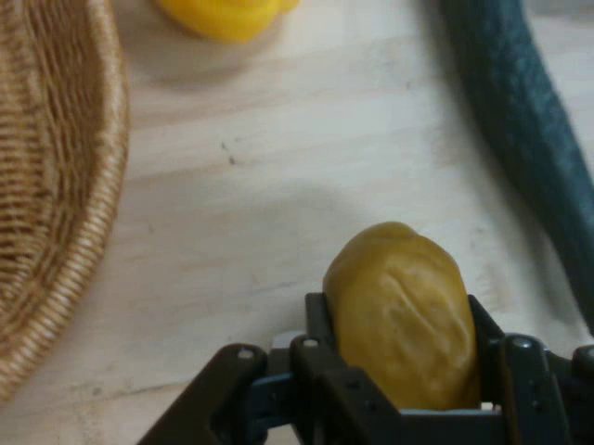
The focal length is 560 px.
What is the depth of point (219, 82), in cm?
27.7
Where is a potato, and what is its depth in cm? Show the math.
Position in the image: (404, 310)
Opposite edges: (336, 338), (468, 305)
Size in pixels = sqrt((468 - 336)^2 + (338 - 305)^2) = 136 px
Actual size: about 3.9 cm
Depth = focal length * actual size / size in pixels = 560 * 3.9 / 136 = 16.1 cm
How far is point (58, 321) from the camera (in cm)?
17.7
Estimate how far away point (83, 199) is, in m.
0.248
